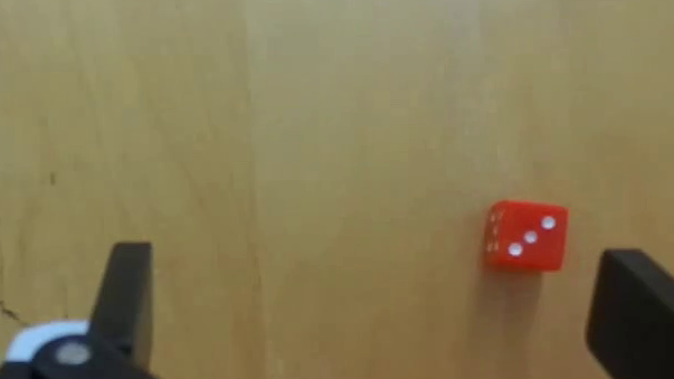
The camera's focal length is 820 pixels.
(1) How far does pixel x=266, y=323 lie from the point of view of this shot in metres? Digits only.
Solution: 0.212
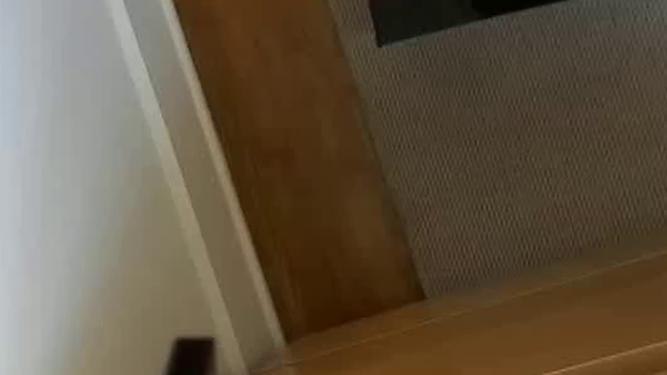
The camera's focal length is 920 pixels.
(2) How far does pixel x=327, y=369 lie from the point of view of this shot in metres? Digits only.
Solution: 0.913
